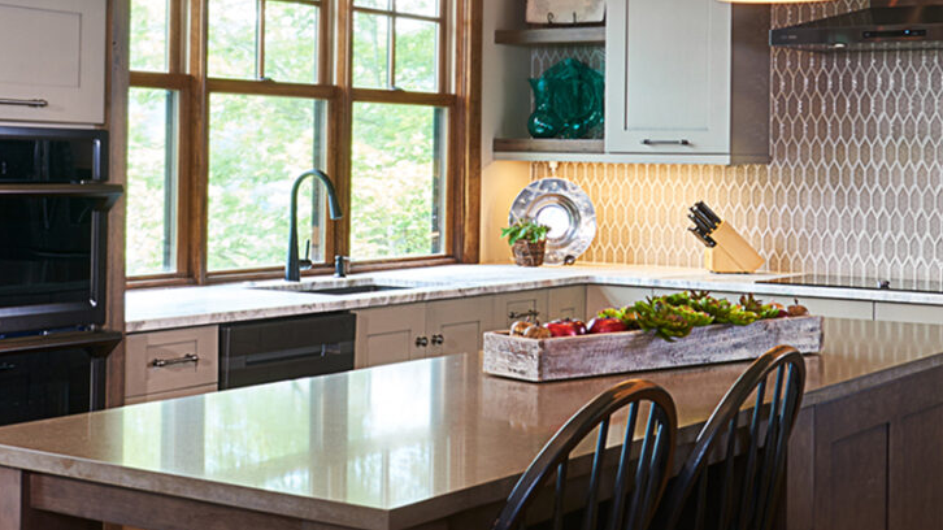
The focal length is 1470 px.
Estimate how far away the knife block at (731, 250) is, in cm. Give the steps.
Opposite edges: (704, 260), (765, 260)
True size ≈ 24.6 cm
Apparent size = 765 − 704 = 61 px
Distance from the camera = focal length × true size ÷ apparent size = 1470 × 24.6 ÷ 61 = 592.8 cm
